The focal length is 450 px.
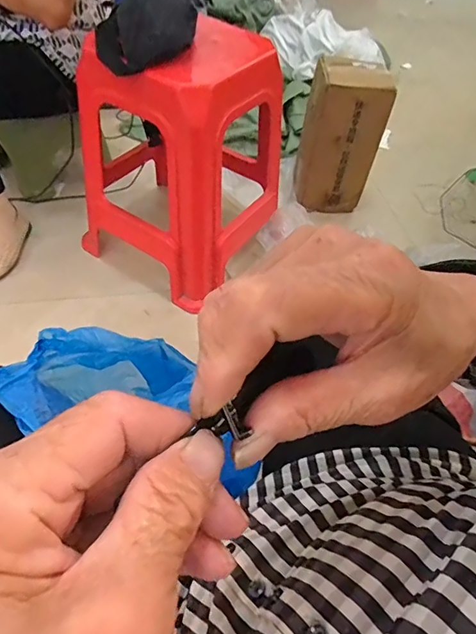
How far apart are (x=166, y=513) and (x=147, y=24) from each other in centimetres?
87.2

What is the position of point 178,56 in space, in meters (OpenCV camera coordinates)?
(-0.110, -0.484, 0.837)

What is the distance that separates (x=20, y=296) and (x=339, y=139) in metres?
0.88

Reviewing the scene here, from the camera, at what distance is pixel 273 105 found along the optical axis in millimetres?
919

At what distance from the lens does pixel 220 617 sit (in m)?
0.29

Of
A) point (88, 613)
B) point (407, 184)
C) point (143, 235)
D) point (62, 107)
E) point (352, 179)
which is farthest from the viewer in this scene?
point (407, 184)

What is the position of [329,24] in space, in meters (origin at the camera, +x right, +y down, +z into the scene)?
(0.367, -1.175, 1.797)

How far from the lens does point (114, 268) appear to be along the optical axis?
3.804 ft

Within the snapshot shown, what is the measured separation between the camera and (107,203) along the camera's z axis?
1.01m

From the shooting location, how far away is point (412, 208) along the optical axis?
1380mm

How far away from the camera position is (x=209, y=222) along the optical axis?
940mm

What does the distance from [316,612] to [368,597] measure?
1.18 inches

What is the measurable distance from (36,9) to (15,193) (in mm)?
529

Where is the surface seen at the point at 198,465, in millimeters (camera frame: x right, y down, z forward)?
(-11, 43, 130)

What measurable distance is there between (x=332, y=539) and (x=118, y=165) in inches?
44.54

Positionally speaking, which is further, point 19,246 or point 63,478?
point 19,246

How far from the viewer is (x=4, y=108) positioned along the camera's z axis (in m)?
1.14

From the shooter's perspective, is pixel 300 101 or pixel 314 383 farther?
pixel 300 101

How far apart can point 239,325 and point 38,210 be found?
1.29m

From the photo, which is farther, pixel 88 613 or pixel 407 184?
pixel 407 184

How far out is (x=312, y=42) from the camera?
1.71 meters

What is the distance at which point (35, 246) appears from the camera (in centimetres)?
116.1

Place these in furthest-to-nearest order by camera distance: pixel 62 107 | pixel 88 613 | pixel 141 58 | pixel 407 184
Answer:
pixel 407 184 > pixel 62 107 > pixel 141 58 > pixel 88 613
